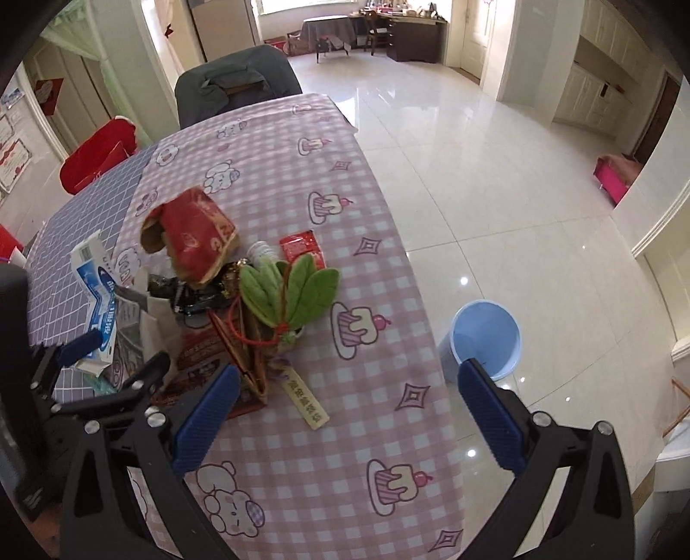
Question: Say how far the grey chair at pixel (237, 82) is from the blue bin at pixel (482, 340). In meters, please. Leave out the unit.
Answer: 1.409

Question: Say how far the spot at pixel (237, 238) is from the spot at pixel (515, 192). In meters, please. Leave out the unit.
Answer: 1.621

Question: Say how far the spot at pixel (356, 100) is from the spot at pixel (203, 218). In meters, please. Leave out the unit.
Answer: 2.329

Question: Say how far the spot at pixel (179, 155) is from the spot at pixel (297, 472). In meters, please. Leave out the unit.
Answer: 0.574

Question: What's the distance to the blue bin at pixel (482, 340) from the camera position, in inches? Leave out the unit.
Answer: 34.1

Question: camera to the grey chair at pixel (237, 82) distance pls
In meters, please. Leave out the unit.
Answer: 0.776

